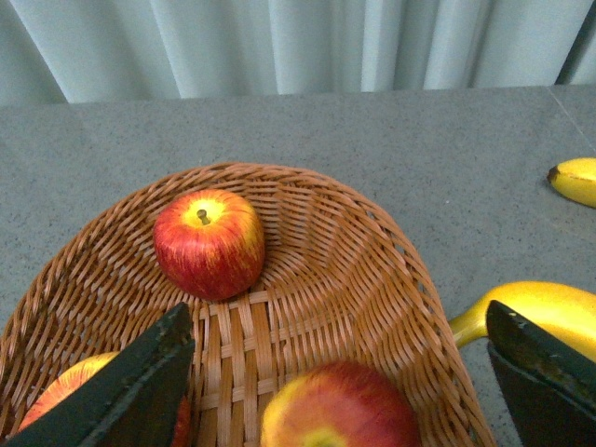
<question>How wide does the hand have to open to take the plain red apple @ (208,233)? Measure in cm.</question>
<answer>roughly 6.7 cm</answer>
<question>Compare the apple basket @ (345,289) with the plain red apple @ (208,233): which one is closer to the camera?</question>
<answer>the plain red apple</answer>
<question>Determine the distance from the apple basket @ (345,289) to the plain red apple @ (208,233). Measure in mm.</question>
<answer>roughly 101 mm</answer>
